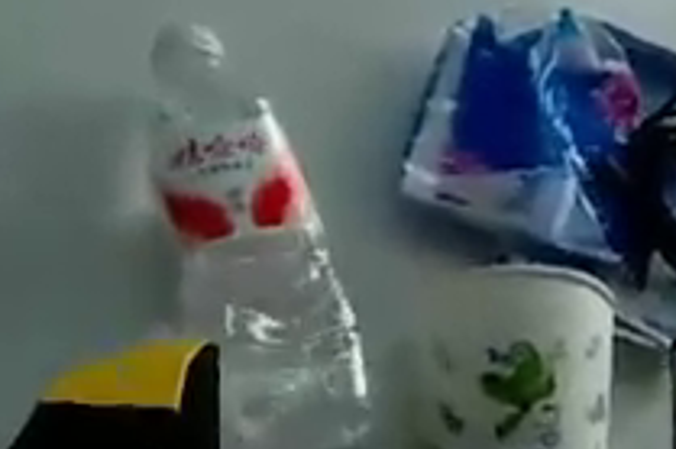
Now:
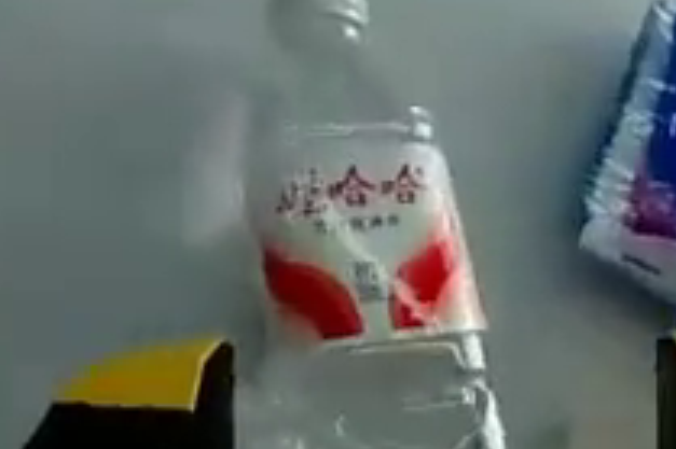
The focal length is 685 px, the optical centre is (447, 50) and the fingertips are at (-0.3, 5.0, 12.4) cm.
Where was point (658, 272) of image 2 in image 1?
[467, 204]
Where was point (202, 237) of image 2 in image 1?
[126, 231]
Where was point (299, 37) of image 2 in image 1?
[175, 72]
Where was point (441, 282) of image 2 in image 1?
[296, 230]
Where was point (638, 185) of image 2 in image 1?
[445, 148]
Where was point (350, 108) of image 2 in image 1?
[217, 107]
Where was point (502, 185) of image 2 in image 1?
[340, 162]
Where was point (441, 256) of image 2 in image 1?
[294, 213]
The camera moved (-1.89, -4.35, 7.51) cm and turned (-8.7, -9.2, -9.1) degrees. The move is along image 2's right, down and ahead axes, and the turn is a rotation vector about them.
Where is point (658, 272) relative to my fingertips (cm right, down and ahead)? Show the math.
Same point in image 1: (467, 204)
Lens distortion: too large to triangulate
Estimated depth: about 19.5 cm
Right of the camera: about 6.5 cm
Down from the camera: about 6.8 cm
From the fingertips = (right, down, depth) - fingertips = (6.5, 6.8, 19.5) - (-0.3, 5.0, 12.4) = (6.8, 1.8, 7.1) cm
Between the fingers? no
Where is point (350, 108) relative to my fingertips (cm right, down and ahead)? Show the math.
Same point in image 1: (217, 107)
Lens distortion: small
With the camera's turn undone = (217, 107) rotated by (8.7, 9.2, 9.1) degrees = (336, -24)
Disparity in y = -24 - 108 = -132 px
Pixels from centre = -24 - 50 = -74 px
Depth = (focal length * move down - pixels from centre * move ahead) / disparity = (685 * (-4.35) - (-74) * 7.51) / (-132) = (-2979.75 - (-555.74)) / (-132) = -2424.01 / (-132) = 18.4 cm
Right of the camera = (x - centre x) * depth / focal length = (350 - 447) * 18.4 / 685 = -2.6 cm
Down from the camera = (y - centre y) * depth / focal length = (108 - 50) * 18.4 / 685 = 1.6 cm
From the fingertips = (right, down, depth) - fingertips = (-2.6, 1.6, 18.4) - (-0.3, 5.0, 12.4) = (-2.3, -3.4, 6.0) cm
Between the fingers? no
